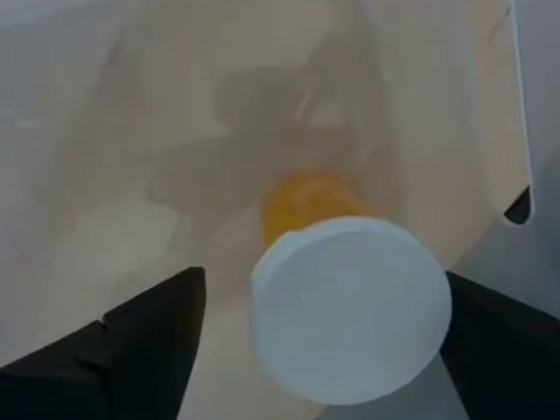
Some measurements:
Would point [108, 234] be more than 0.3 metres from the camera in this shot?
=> no
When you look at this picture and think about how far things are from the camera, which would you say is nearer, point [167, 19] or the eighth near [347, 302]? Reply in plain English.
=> The nearer one is the eighth near [347, 302].
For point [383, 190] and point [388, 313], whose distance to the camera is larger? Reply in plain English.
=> Point [383, 190] is further.
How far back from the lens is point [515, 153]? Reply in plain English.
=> Approximately 0.165 metres.
